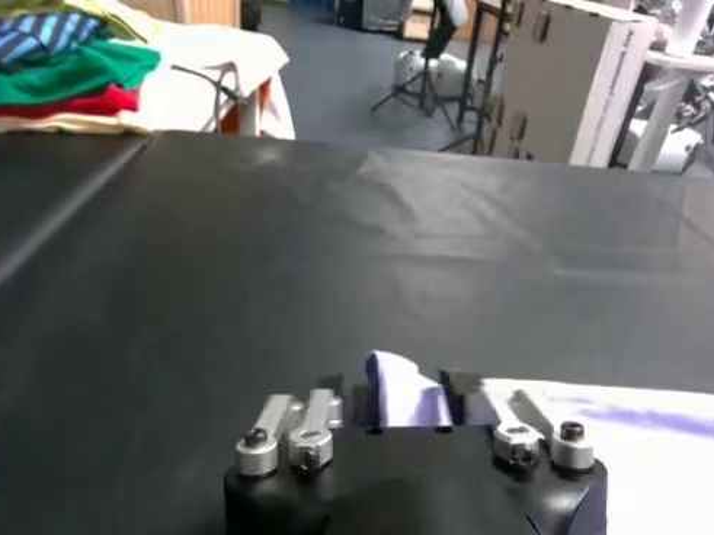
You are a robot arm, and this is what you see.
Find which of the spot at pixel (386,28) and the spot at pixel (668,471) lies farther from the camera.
the spot at pixel (386,28)

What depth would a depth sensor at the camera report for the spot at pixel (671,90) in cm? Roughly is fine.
128 centimeters

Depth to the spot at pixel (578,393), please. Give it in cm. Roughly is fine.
24 centimeters

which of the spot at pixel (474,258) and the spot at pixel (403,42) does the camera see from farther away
the spot at pixel (403,42)

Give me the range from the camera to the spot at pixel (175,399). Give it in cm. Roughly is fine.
23 centimeters

